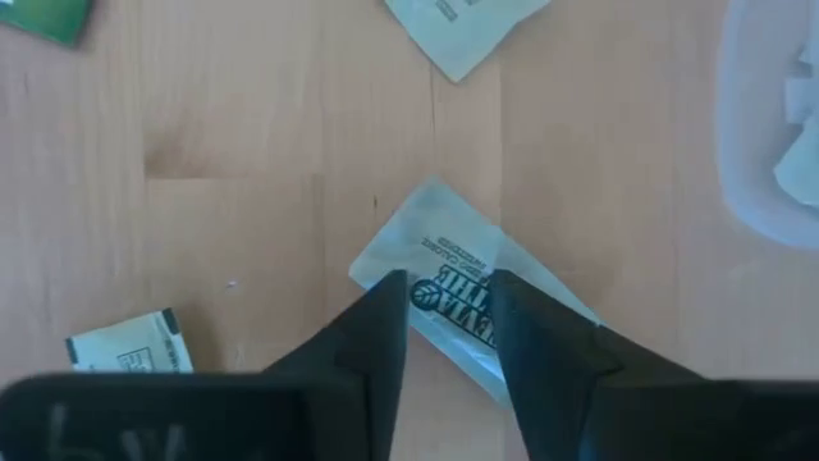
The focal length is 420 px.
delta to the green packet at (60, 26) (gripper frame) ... left by 4 inches / up by 3 inches / forward by 1 inch
